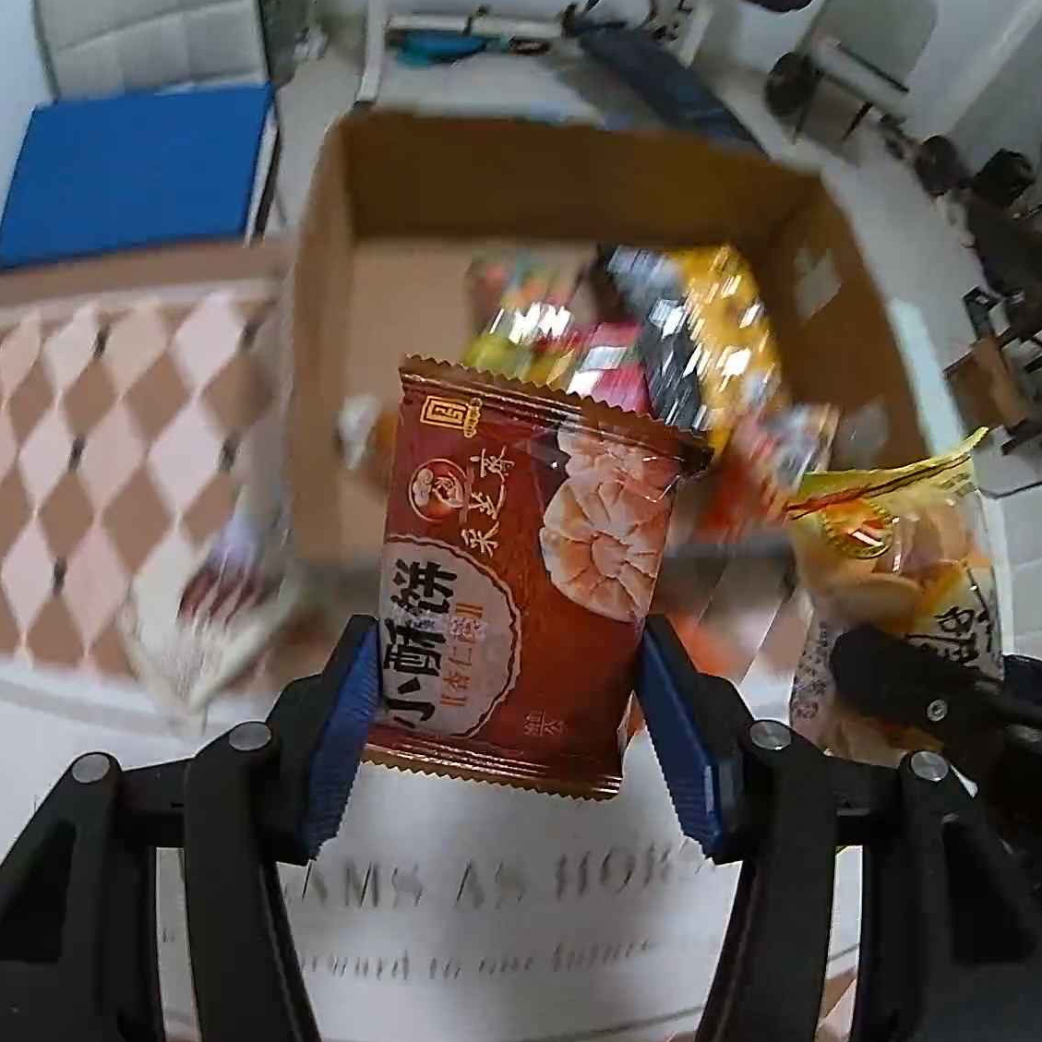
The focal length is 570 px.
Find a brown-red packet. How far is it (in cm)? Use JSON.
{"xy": [529, 501], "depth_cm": 10.7}
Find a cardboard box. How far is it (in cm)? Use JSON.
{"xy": [411, 197], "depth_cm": 34.3}
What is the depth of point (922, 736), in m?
0.093
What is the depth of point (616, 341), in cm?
33.4
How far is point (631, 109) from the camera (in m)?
1.588
